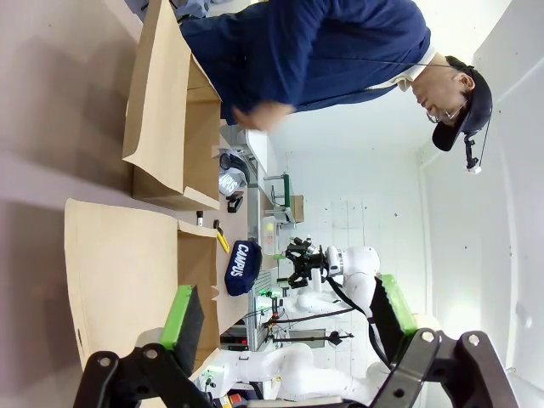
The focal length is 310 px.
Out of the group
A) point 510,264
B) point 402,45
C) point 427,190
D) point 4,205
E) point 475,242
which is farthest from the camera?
point 427,190

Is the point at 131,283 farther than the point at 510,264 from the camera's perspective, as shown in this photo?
No

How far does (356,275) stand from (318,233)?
9.284 feet

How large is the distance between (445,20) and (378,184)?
2.27 m

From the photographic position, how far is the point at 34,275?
238 mm

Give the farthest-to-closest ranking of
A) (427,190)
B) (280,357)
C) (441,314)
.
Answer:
(427,190) > (441,314) > (280,357)

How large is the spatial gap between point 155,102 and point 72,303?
0.22m

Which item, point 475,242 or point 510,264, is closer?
point 510,264

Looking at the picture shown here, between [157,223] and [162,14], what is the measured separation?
25.7cm

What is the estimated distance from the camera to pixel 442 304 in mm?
2858

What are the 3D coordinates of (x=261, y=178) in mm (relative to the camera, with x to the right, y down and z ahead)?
(-75, -220, 2217)

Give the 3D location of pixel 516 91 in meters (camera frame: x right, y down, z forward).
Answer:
(1.752, -0.839, 1.588)

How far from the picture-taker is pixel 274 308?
2.28 m

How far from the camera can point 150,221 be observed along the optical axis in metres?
0.34

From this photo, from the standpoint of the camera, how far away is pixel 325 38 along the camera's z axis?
23.80 inches

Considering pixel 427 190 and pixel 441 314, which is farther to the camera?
pixel 427 190

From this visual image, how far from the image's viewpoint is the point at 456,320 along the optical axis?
8.166 feet

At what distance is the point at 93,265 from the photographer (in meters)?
0.24

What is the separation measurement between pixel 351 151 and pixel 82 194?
3834 mm

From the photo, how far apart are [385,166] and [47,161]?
394.3cm

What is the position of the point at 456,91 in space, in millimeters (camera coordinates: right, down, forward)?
(461, -292, 633)

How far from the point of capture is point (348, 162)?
151.99 inches

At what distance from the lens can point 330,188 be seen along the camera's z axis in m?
3.84
